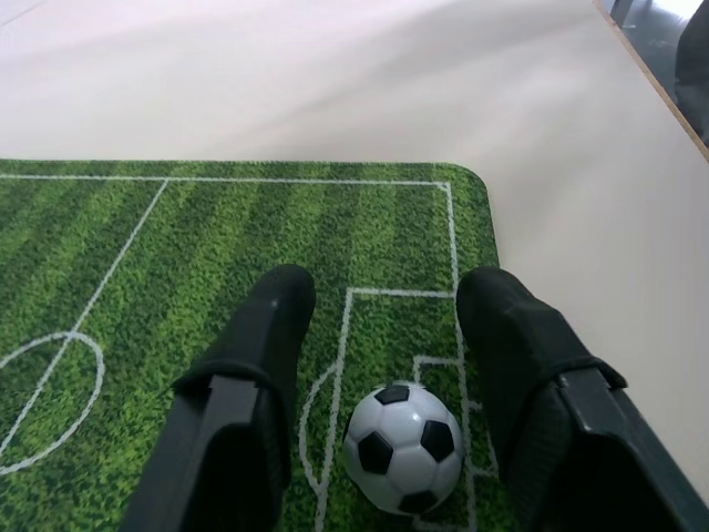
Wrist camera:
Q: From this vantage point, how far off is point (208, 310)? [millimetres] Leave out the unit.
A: 125
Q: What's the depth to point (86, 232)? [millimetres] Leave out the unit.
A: 156
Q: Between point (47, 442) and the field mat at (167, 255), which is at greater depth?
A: field mat at (167, 255)
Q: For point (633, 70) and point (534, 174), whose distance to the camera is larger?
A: point (633, 70)
